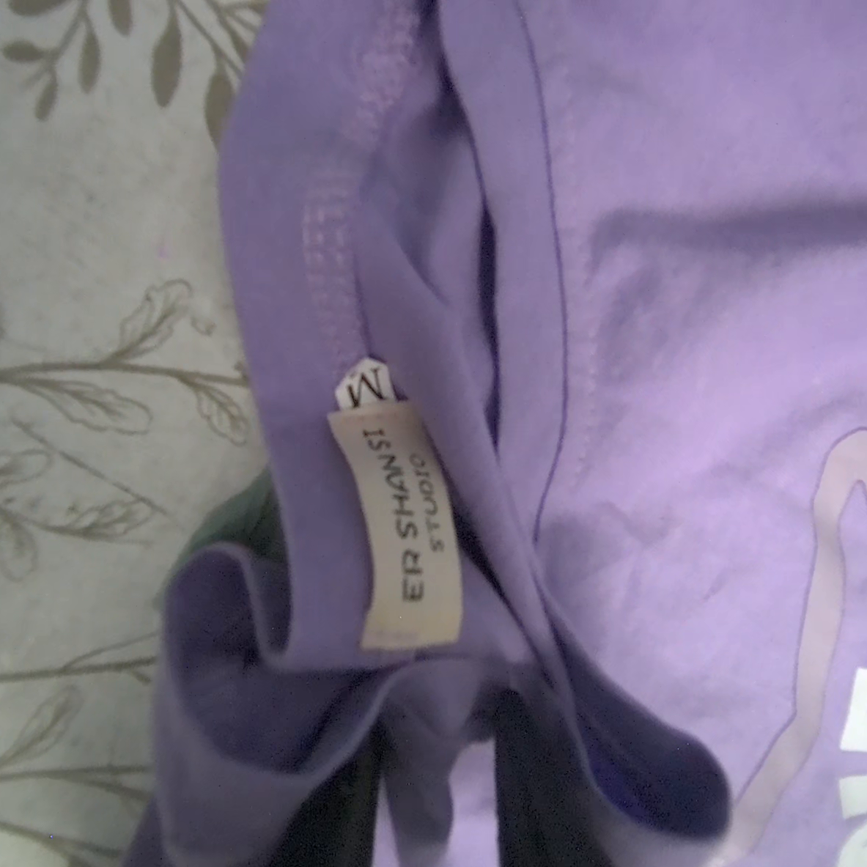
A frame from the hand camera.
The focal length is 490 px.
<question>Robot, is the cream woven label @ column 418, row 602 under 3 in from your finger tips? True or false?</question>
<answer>true</answer>
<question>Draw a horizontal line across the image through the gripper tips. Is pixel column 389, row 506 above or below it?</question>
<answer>above</answer>
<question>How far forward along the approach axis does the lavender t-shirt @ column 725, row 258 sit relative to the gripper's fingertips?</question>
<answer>3.8 cm</answer>
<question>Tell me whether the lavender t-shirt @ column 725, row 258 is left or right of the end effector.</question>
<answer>right</answer>
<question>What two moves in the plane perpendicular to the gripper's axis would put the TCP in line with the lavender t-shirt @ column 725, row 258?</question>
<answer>right 5.7 cm and up 7.4 cm</answer>
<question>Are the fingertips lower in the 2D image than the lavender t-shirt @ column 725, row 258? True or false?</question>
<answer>true</answer>
